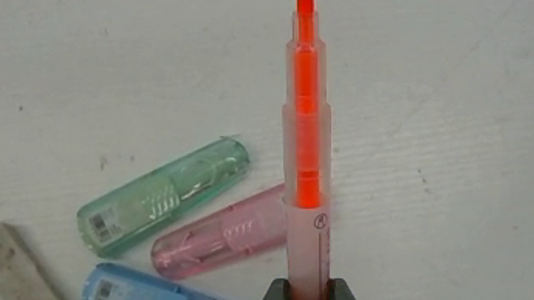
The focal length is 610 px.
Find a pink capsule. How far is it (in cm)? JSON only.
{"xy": [220, 232], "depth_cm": 28.0}
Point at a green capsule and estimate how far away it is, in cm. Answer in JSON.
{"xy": [163, 197], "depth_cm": 28.0}
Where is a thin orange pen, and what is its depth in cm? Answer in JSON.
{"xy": [302, 109], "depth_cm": 12.7}
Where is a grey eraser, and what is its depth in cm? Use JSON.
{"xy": [19, 279], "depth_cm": 28.1}
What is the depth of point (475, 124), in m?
0.294
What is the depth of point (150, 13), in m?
0.302
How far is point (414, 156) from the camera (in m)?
0.293
